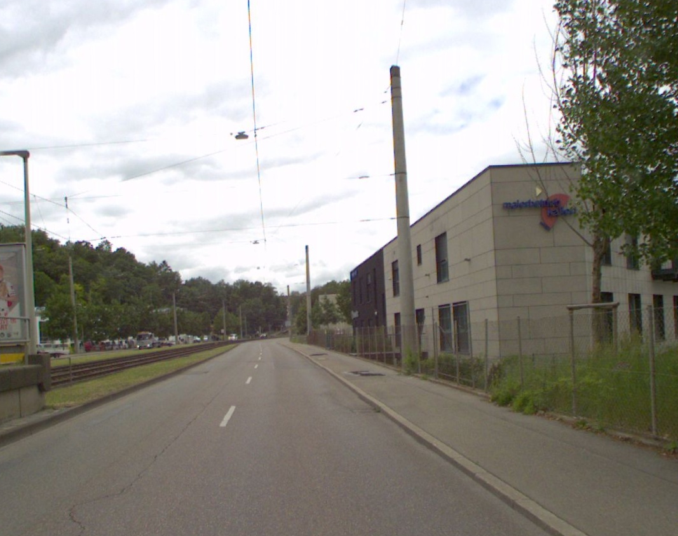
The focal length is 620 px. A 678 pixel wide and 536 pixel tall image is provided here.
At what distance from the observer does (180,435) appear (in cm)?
913

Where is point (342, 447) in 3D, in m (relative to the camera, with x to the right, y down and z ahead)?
(0.01, 2.42, 8.22)

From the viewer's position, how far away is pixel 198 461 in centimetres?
719

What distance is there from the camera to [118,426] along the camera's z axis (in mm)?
10002

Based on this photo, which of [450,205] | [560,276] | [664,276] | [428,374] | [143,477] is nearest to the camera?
[143,477]

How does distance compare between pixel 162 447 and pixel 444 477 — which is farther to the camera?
pixel 162 447

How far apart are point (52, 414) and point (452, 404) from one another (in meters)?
7.58

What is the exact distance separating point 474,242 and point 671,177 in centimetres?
1875

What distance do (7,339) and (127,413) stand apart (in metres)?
2.76

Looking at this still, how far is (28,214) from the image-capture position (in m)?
11.6

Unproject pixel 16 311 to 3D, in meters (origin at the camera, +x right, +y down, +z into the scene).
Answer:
(-6.42, 0.84, 11.53)

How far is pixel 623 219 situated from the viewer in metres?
7.84

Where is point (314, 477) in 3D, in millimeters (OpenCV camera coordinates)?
(-281, 2224, 6455)

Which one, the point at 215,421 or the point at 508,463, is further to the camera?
the point at 215,421

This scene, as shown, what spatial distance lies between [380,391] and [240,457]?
328 inches

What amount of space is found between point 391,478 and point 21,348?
28.0 ft

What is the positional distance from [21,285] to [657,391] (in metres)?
10.8

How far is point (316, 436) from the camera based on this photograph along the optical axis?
9.06m

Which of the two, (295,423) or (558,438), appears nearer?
(558,438)

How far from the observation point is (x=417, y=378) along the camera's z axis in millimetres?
18320

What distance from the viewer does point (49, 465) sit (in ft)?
22.8

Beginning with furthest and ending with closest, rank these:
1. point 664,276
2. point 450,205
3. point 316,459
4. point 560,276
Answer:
point 664,276 → point 450,205 → point 560,276 → point 316,459

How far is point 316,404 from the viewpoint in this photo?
530 inches
